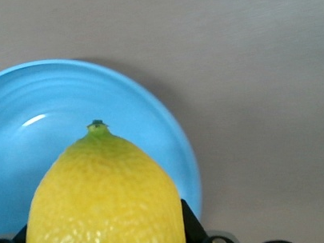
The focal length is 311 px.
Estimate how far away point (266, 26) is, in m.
0.23
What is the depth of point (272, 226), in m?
0.25
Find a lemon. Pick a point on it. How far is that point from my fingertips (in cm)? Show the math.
Where the fingertips would meet: at (117, 208), depth ≈ 16.4 cm
Lemon: at (108, 215), depth ≈ 10.8 cm
Forward = object depth - fingertip depth = 10.8 - 16.4 = -5.6 cm
Right of the fingertips ≈ 0.0 cm
Down from the fingertips ≈ -1.8 cm
Distance = √(forward² + right² + down²) = √((-5.6)² + 0.0² + (-1.8)²) = 5.9 cm
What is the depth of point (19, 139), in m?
0.24
